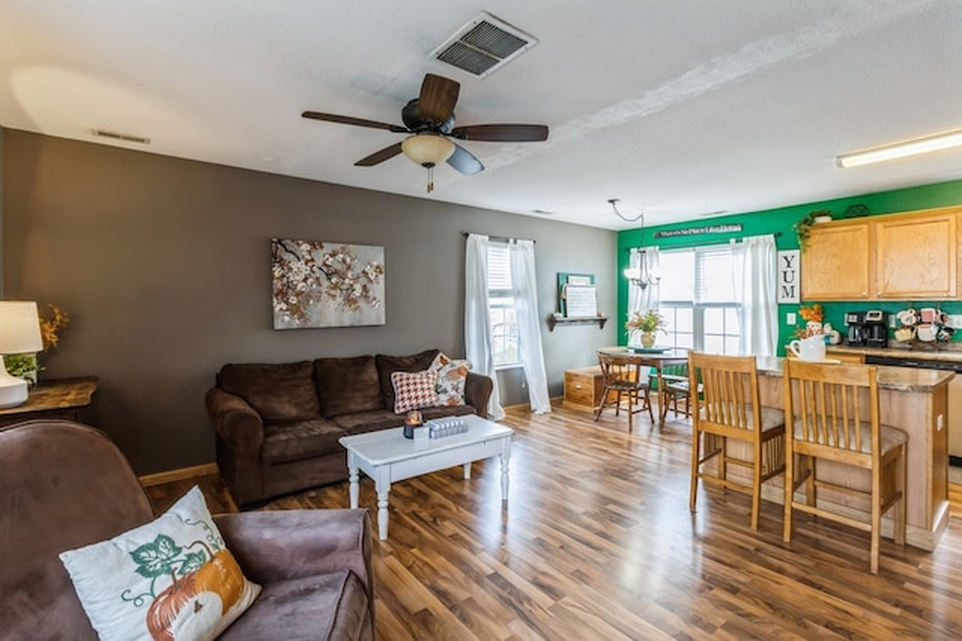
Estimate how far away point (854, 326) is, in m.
4.969
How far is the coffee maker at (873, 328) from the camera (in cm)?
479.3
